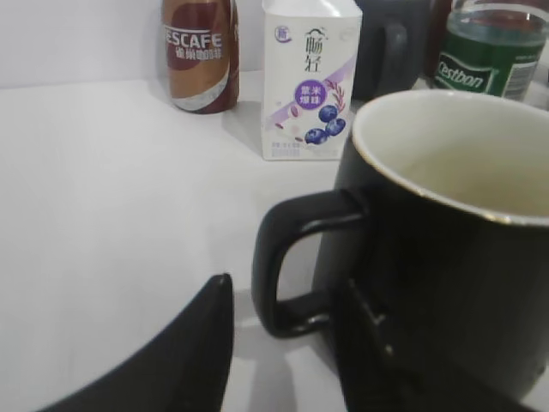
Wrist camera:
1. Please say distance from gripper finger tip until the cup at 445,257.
Around 4.6 centimeters to the cup at 445,257.
